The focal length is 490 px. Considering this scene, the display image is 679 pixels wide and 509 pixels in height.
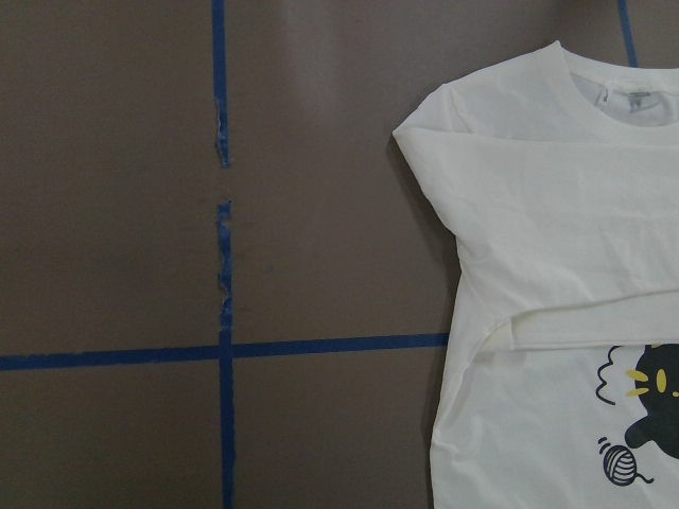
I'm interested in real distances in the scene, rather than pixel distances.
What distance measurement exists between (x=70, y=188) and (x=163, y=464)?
0.210 metres

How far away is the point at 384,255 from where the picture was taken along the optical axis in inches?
15.56

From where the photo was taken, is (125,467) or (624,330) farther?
(624,330)

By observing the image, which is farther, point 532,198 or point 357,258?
point 532,198

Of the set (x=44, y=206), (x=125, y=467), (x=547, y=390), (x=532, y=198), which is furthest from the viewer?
(x=532, y=198)

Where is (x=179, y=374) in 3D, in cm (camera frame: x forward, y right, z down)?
(34.9, -11.3, 8.3)

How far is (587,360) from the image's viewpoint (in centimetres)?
40.4

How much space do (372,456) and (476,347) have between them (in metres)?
0.114

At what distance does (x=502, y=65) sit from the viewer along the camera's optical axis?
453 millimetres

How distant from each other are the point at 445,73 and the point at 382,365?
263 millimetres

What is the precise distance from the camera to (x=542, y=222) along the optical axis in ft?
1.398

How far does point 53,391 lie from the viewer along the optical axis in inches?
13.11

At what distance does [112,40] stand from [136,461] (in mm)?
319

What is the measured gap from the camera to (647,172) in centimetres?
45.9

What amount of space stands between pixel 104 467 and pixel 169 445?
1.68 inches

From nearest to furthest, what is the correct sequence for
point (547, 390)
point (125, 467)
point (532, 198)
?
1. point (125, 467)
2. point (547, 390)
3. point (532, 198)

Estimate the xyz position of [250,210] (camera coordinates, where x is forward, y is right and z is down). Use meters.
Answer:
(0.383, -0.069, -0.036)

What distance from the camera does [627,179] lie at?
1.487 feet

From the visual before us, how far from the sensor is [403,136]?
1.374 feet

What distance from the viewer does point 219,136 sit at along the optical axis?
1.283ft

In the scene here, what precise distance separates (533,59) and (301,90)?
22.2cm

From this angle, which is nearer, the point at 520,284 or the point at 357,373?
the point at 357,373

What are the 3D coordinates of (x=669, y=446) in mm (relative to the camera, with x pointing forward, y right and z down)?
(402, 271, 156)
